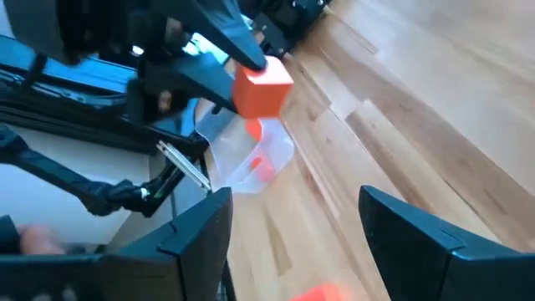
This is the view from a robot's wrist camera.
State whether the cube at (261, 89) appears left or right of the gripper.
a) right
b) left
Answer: b
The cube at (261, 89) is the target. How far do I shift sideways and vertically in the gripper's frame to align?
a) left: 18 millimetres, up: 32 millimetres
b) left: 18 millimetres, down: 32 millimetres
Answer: a
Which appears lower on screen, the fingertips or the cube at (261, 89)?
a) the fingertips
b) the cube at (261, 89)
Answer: a
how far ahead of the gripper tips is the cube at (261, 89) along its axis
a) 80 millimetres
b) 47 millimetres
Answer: a
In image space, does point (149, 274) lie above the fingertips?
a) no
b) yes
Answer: a
